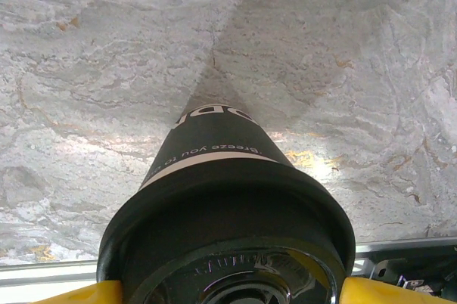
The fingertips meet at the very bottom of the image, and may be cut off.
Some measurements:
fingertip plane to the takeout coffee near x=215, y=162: 0.01 metres.
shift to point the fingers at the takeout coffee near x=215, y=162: 0.01 metres left; 0.04 metres up.
